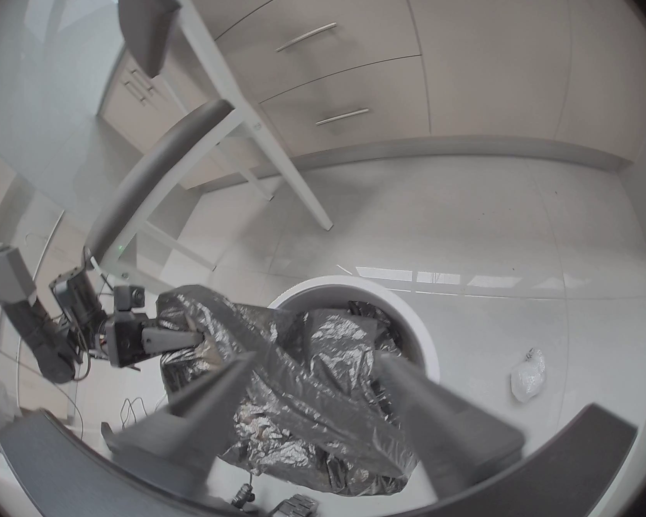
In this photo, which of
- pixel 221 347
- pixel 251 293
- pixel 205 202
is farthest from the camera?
pixel 205 202

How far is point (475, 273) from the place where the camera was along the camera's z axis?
0.39 meters

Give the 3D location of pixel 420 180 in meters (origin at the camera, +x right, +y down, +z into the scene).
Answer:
(0.298, -0.234, 0.551)

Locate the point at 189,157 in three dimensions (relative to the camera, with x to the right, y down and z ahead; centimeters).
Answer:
(-20.7, -15.7, 24.9)

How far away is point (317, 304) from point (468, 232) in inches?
16.54

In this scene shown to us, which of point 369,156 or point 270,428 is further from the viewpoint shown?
point 369,156

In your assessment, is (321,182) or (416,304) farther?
(321,182)

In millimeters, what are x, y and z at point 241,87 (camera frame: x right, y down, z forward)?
(-224, -484, 426)

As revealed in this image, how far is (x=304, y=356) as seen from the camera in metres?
0.18

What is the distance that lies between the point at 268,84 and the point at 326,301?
0.57 meters

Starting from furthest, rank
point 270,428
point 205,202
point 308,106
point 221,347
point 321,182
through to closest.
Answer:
point 205,202
point 321,182
point 308,106
point 270,428
point 221,347

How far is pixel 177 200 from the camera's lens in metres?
0.96

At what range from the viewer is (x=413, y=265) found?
45.7 cm

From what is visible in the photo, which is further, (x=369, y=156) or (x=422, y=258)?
(x=369, y=156)

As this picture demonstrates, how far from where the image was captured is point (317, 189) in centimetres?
70.5

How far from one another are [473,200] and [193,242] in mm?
1166

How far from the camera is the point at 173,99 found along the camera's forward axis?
45.1cm

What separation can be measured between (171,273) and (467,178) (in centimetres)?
131.1

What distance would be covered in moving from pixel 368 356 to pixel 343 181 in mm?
617

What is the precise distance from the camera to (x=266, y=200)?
0.80 meters

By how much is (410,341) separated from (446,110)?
531 mm

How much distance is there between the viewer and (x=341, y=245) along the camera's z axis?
562 mm

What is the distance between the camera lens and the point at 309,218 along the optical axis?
0.66 metres
